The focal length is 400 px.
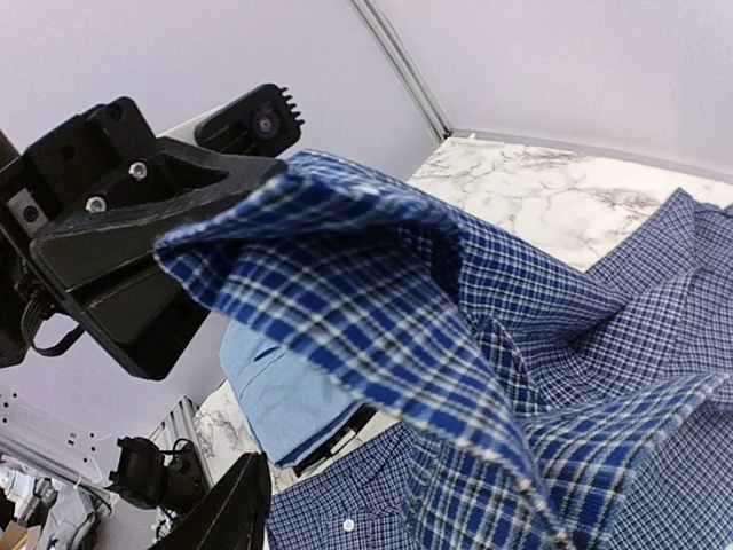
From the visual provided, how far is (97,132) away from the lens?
0.118 metres

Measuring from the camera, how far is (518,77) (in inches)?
20.17

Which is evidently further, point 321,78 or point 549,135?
point 321,78

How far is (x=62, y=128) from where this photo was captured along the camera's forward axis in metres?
0.109

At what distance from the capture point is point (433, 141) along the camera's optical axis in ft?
2.526

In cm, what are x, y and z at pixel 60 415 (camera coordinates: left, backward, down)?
(54.3, -54.6, 26.2)

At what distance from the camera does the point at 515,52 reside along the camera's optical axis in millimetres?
472

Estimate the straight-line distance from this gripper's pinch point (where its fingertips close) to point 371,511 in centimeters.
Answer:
30.1

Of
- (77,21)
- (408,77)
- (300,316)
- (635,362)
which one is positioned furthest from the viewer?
(408,77)

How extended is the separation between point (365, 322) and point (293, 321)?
0.041 feet

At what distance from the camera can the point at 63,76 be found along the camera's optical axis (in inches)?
16.08

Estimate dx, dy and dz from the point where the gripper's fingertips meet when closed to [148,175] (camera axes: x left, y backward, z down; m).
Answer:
(0.074, -0.028, -0.085)

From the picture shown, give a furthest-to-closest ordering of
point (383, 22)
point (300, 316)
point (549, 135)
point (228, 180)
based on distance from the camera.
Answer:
point (383, 22)
point (549, 135)
point (228, 180)
point (300, 316)

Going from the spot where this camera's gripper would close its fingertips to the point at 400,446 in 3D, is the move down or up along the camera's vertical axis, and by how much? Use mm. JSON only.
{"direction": "down", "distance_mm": 125}

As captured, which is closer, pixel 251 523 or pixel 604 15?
pixel 251 523

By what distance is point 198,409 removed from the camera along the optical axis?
669mm

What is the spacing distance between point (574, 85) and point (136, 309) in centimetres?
56.2

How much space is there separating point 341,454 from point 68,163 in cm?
39.8

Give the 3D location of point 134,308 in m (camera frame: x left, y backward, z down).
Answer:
(0.068, -0.108, 0.011)

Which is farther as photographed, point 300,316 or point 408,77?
point 408,77

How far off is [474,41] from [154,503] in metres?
0.798

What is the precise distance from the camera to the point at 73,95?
42.7cm

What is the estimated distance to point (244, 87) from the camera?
557 mm

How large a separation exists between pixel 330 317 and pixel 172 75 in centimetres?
58.8

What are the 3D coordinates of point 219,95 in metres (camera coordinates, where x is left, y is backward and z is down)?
(0.212, -0.541, -0.271)

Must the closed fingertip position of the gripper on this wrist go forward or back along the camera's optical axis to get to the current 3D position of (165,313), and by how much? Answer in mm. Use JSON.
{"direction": "forward", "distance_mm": 44}

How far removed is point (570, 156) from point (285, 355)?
0.483m
